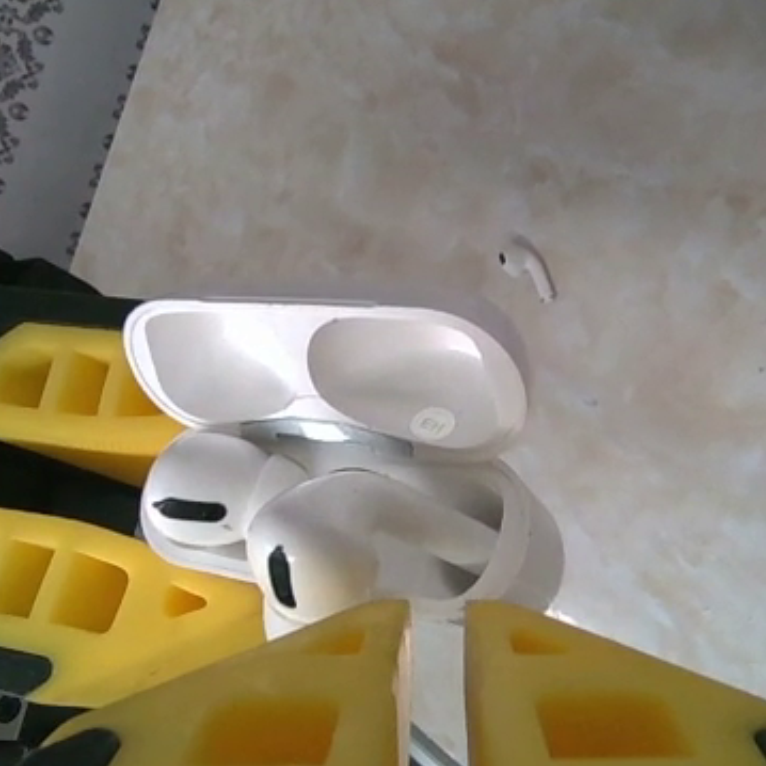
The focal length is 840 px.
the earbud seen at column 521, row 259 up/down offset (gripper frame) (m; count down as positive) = 0.072
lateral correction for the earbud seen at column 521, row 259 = right
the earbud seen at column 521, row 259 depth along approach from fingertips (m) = 0.299
